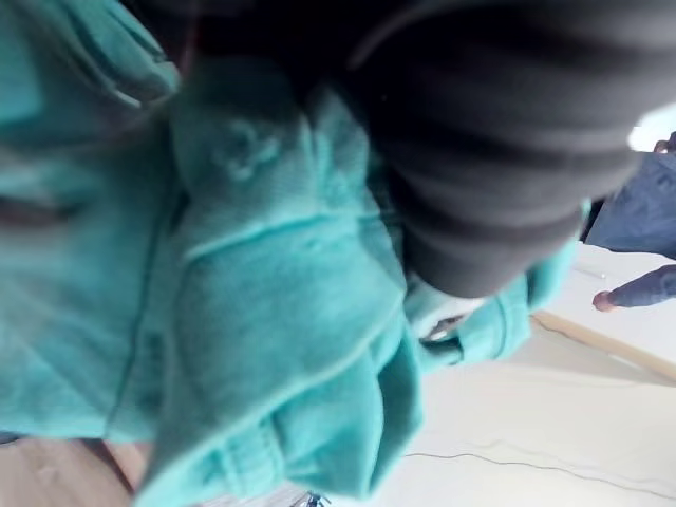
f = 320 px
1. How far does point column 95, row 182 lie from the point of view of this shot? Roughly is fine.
7 centimetres
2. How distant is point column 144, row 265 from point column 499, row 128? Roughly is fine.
9 centimetres
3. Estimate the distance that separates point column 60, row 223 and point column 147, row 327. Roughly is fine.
3 centimetres
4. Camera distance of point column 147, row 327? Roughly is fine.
7 centimetres
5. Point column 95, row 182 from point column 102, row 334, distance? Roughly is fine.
3 centimetres
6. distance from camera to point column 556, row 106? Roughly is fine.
8 centimetres
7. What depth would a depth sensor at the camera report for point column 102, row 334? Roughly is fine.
7 centimetres
